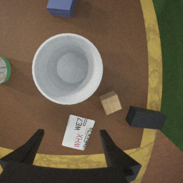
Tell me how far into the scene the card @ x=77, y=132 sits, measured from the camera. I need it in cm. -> 24.4
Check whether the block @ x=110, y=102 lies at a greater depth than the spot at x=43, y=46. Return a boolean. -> True
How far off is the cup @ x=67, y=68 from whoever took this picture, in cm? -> 20.9
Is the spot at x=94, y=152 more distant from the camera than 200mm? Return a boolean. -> True
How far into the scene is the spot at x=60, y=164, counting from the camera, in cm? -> 26.6
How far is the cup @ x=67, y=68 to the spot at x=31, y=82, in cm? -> 8.0
